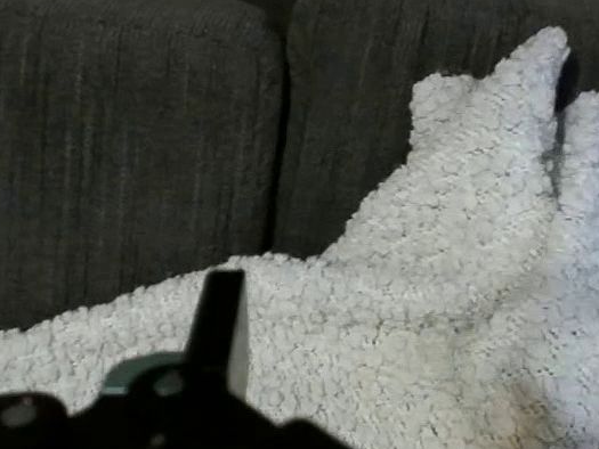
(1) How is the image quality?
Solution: Dim, soft and a bit grainy.
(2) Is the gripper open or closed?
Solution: It's hard to tell, since only one upright dark finger can be made out clearly.
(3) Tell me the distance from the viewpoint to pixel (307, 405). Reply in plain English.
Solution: It's about 19.0 inches away.
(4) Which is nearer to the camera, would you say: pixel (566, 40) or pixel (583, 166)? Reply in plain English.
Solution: Should be pixel (583, 166).
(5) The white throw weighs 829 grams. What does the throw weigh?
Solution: 829 grams
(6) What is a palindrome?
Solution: A palindrome is a word or phrase that reads the same forwards and backwards.
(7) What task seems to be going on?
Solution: It isn't clear, but the gripper may be about to handle the fluffy white fabric on the sofa.
